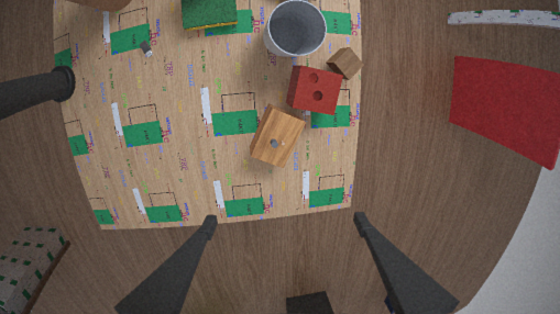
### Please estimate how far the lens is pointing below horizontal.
66 deg.

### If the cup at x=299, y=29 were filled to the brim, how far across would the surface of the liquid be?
9.2 cm.

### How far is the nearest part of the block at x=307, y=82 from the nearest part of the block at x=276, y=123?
1.6 cm.

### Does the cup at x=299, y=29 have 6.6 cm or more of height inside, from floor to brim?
Yes.

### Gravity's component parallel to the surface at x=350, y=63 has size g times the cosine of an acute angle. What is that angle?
90 deg.

